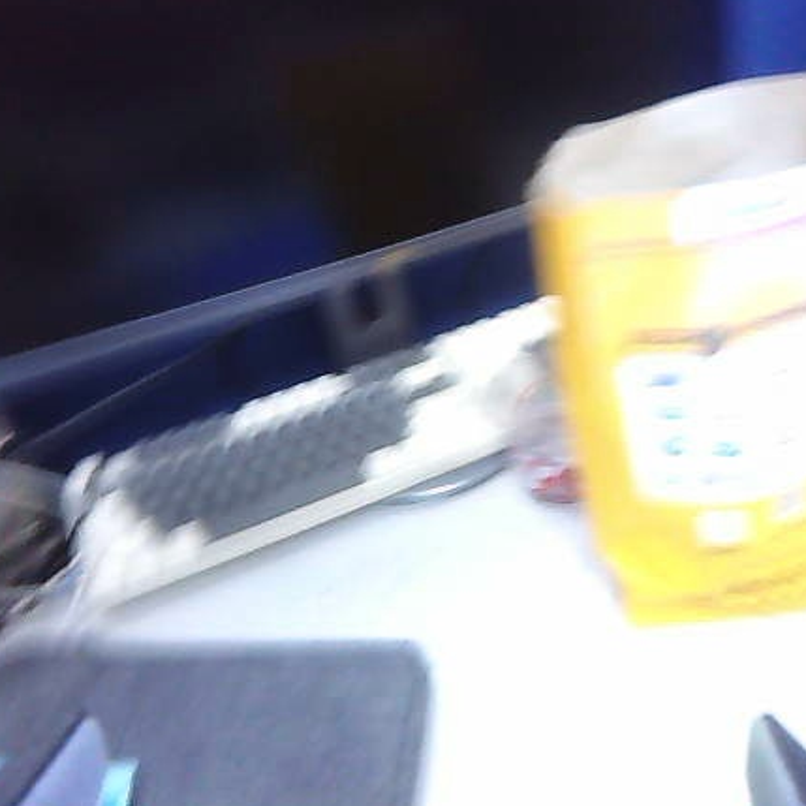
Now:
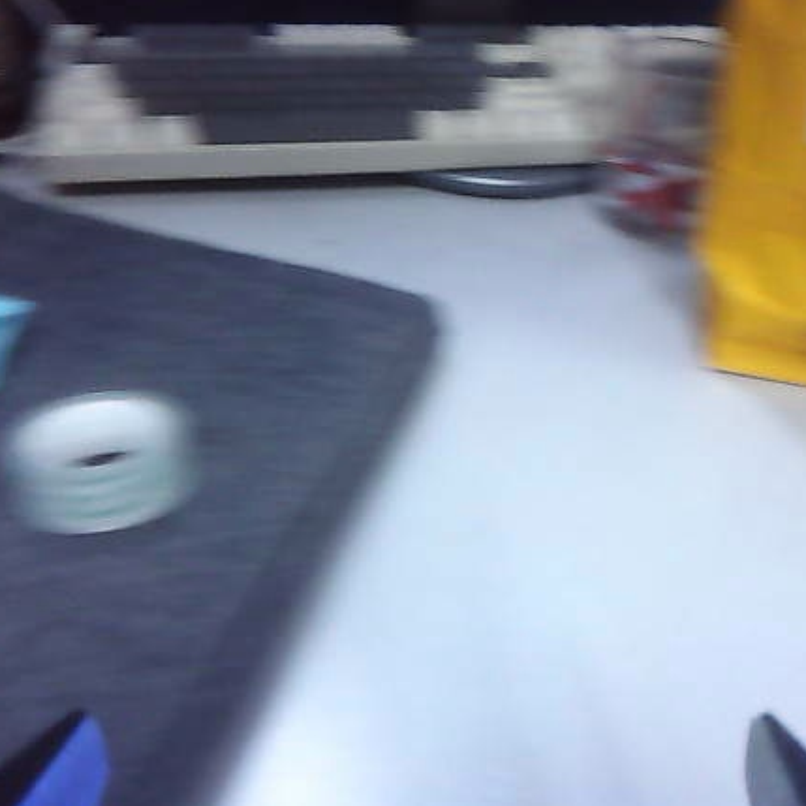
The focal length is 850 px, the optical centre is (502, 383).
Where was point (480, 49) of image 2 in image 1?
[400, 376]
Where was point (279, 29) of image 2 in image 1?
[245, 406]
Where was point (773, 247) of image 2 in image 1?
[641, 553]
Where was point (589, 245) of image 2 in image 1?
[521, 527]
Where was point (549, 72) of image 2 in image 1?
[456, 379]
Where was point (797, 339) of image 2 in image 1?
[681, 603]
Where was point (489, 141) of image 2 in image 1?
[425, 462]
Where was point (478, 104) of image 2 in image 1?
[410, 431]
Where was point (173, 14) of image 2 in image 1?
[156, 418]
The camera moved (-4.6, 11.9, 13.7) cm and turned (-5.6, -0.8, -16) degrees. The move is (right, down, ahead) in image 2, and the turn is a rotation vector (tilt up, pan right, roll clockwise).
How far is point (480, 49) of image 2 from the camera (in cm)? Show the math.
In image 1: (400, 376)
Lens distortion: small
Without the rotation = (400, 376) rotated by (5.6, 0.8, 16) degrees = (429, 267)
Disparity in y = 267 - 49 = 218 px
Pixels from centre = 267 - 383 = -116 px
Depth = (focal length * move down - pixels from centre * move ahead) / disparity = (850 * 11.9 - (-116) * 13.7) / 218 = (10115 - (-1589.2)) / 218 = 11704.2 / 218 = 53.7 cm
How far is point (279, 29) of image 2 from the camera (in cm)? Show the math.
In image 1: (245, 406)
Lens distortion: small
Without the rotation = (245, 406) rotated by (5.6, 0.8, 16) degrees = (271, 254)
Disparity in y = 254 - 29 = 225 px
Pixels from centre = 254 - 383 = -129 px
Depth = (focal length * move down - pixels from centre * move ahead) / disparity = (850 * 11.9 - (-129) * 13.7) / 225 = (10115 - (-1767.3)) / 225 = 11882.3 / 225 = 52.8 cm
